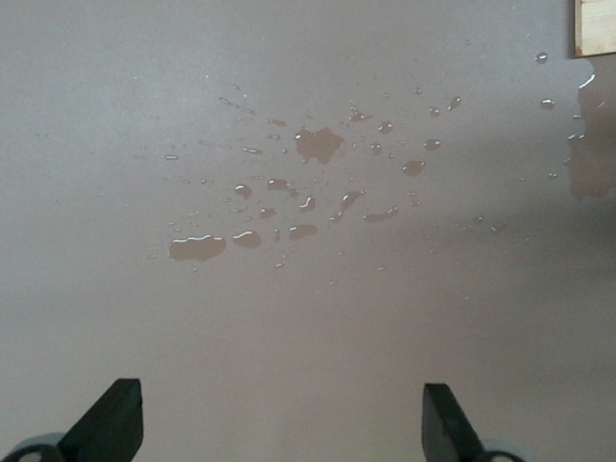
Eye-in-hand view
> Does the surface at (x=343, y=440) or the surface at (x=442, y=129) sit farther from the camera?
surface at (x=343, y=440)
> Does the surface at (x=498, y=46) or the surface at (x=107, y=317) sit farther from the camera?
surface at (x=107, y=317)
> Does the surface at (x=555, y=345) or the surface at (x=605, y=10) sit farther from the camera?
surface at (x=555, y=345)
> what depth is the surface at (x=440, y=133) at
(Unit: centimeters) Digits only.
55.5
